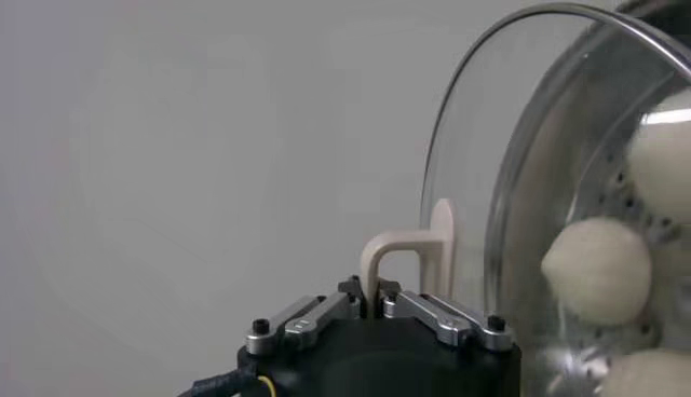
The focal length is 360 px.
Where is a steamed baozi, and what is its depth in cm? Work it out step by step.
Pixel: (597, 270)
Opposite edges: (571, 312), (631, 228)
Apparent size = sqrt((631 - 571)**2 + (312 - 228)**2) = 103 px
Physical size ~ 7.6 cm
Depth = focal length * physical size / apparent size = 360 * 7.6 / 103 = 26.6 cm
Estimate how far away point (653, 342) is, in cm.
26.2
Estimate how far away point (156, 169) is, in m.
0.548
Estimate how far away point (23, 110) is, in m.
0.555
